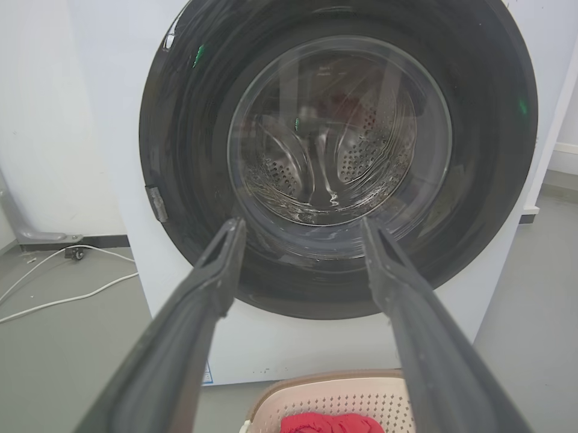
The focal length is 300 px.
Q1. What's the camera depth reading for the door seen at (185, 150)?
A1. 35.6 cm.

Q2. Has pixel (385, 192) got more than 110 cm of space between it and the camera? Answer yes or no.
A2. No.

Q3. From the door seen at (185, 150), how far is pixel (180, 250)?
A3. 13.7 cm.

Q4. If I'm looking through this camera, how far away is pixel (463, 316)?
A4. 54.1 cm.

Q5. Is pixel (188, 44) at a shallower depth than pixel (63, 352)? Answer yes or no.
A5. Yes.

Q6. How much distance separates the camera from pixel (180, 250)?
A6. 40.9 cm.

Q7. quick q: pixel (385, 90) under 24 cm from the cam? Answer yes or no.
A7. No.

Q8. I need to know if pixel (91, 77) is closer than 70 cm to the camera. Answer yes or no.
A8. Yes.

